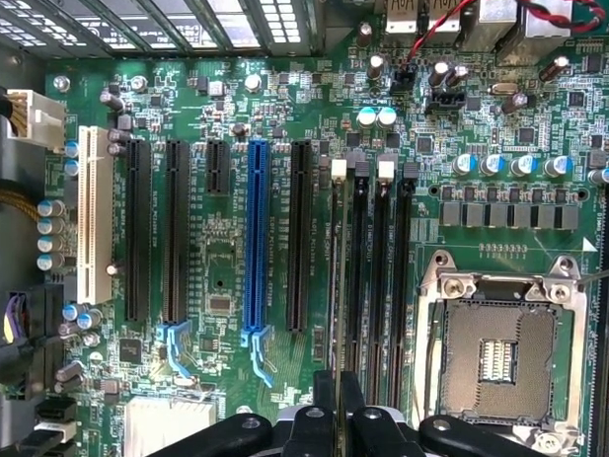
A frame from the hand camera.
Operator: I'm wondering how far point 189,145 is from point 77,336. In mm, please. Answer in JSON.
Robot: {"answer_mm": 117}
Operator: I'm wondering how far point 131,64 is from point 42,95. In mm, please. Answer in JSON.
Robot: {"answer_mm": 51}
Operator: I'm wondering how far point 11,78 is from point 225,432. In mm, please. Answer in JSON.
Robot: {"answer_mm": 202}
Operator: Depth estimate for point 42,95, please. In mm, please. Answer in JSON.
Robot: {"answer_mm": 203}
